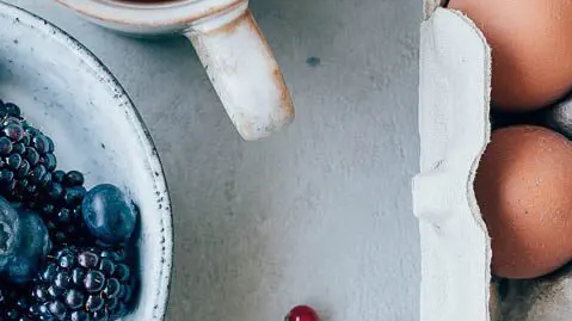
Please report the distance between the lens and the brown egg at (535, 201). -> 46.7 centimeters
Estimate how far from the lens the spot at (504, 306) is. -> 51.2 centimeters
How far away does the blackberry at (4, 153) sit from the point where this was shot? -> 45.0 centimeters
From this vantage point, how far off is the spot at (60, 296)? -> 45.3 centimeters
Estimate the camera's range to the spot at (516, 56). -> 47.0 centimeters
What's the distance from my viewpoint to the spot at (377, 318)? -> 53.5 centimeters
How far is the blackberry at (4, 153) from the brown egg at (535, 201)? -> 15.5 centimeters
